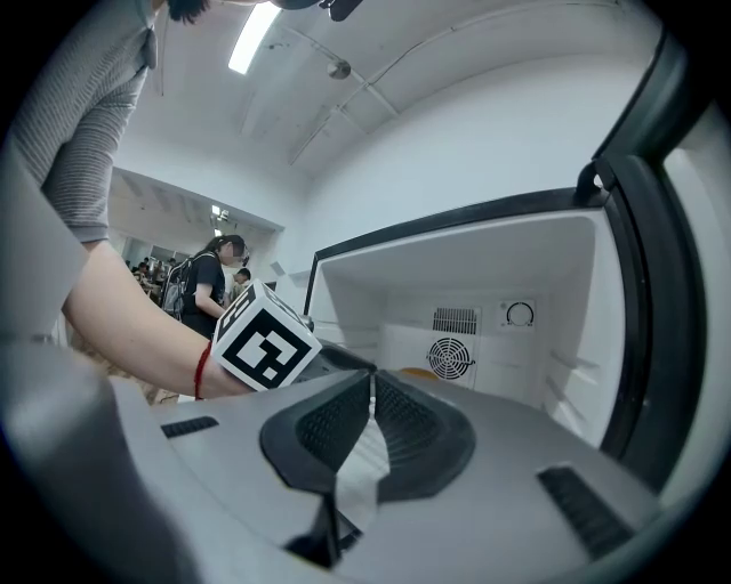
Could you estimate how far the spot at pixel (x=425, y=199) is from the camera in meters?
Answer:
about 0.927 m
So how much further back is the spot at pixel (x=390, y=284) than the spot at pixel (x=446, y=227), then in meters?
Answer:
about 0.212 m
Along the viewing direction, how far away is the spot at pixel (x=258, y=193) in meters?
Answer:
about 1.881 m
